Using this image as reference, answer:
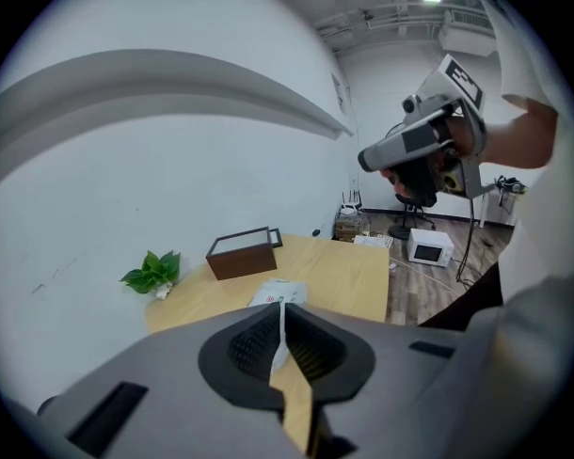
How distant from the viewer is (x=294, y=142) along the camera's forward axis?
99.6 centimetres

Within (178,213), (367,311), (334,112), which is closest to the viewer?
(367,311)

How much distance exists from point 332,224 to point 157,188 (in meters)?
1.788

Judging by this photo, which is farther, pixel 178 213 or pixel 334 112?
pixel 334 112

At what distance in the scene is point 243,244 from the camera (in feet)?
1.683

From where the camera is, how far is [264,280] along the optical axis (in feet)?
1.314

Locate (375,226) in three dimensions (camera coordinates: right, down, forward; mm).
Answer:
(1445, -59, 2107)

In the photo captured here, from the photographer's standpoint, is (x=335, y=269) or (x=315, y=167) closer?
(x=335, y=269)

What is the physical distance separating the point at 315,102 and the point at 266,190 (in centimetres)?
83.7

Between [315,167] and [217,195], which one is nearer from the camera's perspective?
[217,195]

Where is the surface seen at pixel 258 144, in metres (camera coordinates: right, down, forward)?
(-0.157, -0.475, 0.716)

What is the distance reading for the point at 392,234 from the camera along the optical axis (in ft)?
5.743

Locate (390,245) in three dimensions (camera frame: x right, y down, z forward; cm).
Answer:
(130.9, 20.1, 156.3)

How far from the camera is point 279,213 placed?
0.917 m

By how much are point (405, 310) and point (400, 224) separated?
1674 millimetres

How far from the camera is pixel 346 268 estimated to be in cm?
38.9

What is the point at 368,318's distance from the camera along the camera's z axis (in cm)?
24.3

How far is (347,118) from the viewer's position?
1.795 metres

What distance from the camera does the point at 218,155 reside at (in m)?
0.544

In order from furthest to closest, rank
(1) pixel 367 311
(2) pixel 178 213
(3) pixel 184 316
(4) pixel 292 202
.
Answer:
(4) pixel 292 202
(2) pixel 178 213
(3) pixel 184 316
(1) pixel 367 311

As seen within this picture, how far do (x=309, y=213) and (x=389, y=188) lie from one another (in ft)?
6.508

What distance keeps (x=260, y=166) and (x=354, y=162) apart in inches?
89.85

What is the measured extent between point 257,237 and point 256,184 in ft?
1.185
